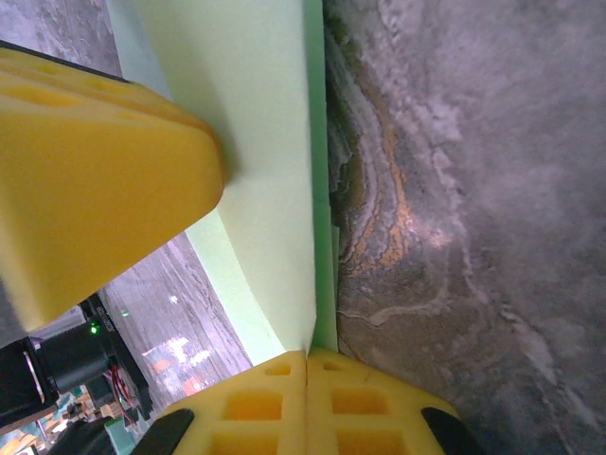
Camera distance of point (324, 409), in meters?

0.063 meters

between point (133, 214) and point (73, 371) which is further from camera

Point (73, 371)

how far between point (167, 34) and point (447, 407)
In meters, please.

0.103 meters

